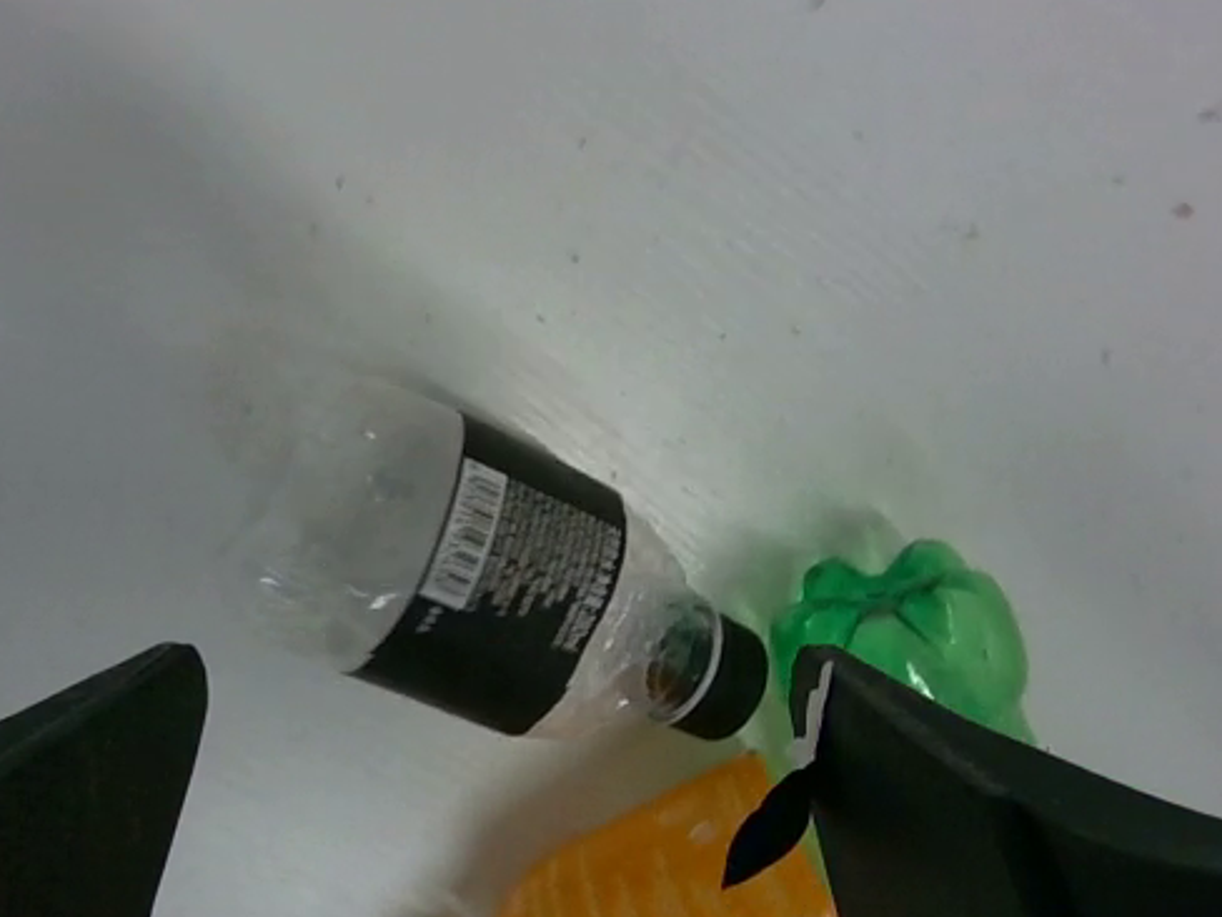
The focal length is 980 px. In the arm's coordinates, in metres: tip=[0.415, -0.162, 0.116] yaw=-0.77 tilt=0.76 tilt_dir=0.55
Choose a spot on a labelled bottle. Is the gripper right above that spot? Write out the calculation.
Labelled bottle: at (477, 582)
Spot straight below the gripper: (449, 605)
Gap right in the picture: about 0.006 m
Gap up in the picture: about 0.004 m
Picture right, in the arm's axes = (cos(yaw), sin(yaw)) = (cos(-0.77), sin(-0.77)) = (0.718, -0.696)
Picture up, in the arm's axes = (-sin(yaw), cos(yaw)) = (0.696, 0.718)
Move = gap right * picture right + gap up * picture up = 0.006 * (0.718, -0.696) + 0.004 * (0.696, 0.718) = (0.007, -0.001) m
New position = tip + move = (0.415, -0.162) + (0.007, -0.001) = (0.422, -0.163) m
Length of the move = sqrt(0.007^2 + (-0.001)^2) = 0.007 m
Lined up (within 0.02 m)? 0.007 < 0.02, so yes
